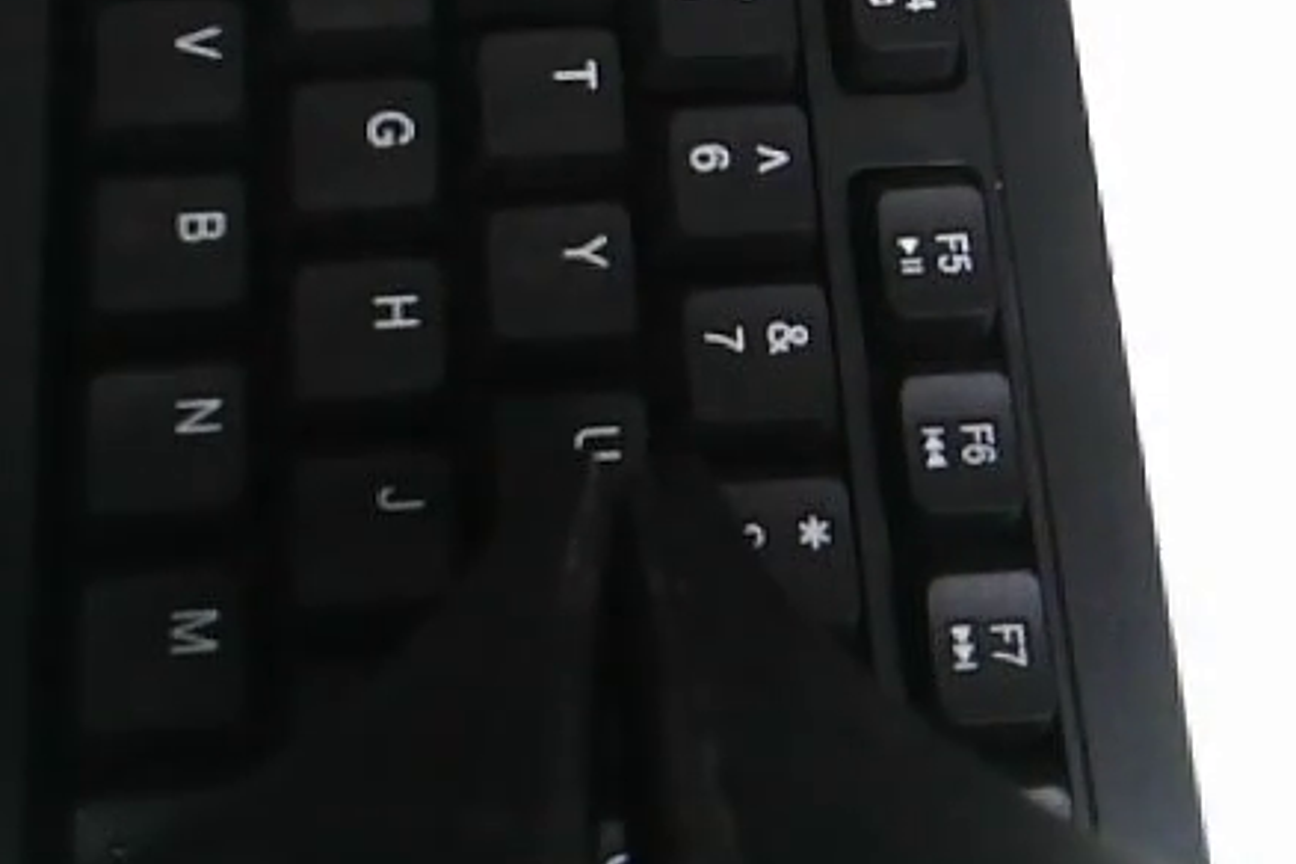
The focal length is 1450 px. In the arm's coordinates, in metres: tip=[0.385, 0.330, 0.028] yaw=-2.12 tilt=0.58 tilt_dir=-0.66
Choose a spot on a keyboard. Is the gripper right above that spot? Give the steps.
Keyboard: pixel (365, 137)
Where the gripper would land: (599, 623)
Gap right in the image ≈ -0.024 m
Gap up in the image ≈ 0.047 m
Image right, in the arm's axes = (cos(yaw), sin(yaw)) = (cos(-2.12), sin(-2.12)) = (-0.522, -0.853)
Image up, in the arm's axes = (-sin(yaw), cos(yaw)) = (0.853, -0.522)
Move = gap right × image right + gap up × image up = -0.024 × (-0.522, -0.853) + 0.047 × (0.853, -0.522) = (0.053, -0.004) m
New position = tip + move = (0.385, 0.330) + (0.053, -0.004) = (0.438, 0.326) m
Length of the move = √(0.053² + (-0.004)²) = 0.053 m
Lined up (within 0.02 m)? 0.053 ≥ 0.02, so no
